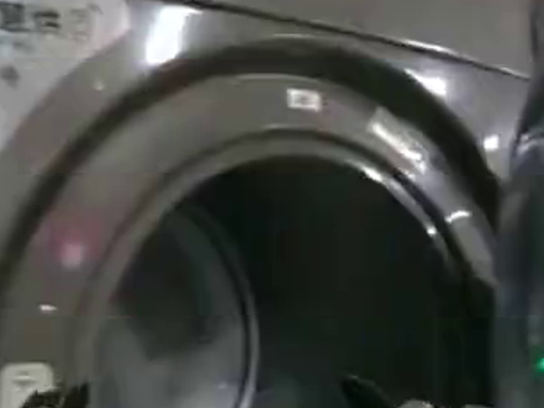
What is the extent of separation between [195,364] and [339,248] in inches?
6.67

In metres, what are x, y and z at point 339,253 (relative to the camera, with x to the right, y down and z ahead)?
(0.060, 0.047, 0.549)

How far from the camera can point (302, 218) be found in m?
0.524

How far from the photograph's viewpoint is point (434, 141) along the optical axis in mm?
590

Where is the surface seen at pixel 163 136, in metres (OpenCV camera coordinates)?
(-0.081, -0.050, 0.434)

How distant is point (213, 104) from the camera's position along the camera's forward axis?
1.509 feet

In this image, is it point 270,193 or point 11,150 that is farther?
point 270,193

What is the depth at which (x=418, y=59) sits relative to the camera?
1.901 feet

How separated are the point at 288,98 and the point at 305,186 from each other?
7.5 cm

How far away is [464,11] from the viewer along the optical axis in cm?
63.3

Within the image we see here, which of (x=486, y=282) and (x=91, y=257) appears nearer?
(x=91, y=257)

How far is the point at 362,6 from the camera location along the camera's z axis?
21.54 inches

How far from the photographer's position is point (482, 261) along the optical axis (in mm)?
609

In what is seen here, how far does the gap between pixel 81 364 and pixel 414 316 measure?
13.42 inches

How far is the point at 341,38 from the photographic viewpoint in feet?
1.730

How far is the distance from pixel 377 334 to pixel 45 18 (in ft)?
1.312

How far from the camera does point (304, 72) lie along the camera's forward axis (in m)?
0.511

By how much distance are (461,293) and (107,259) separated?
36.8 centimetres

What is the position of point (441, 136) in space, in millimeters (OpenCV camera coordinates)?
(158, -63, 594)

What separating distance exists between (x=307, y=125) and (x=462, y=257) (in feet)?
0.719

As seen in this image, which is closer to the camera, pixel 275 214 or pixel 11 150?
pixel 11 150
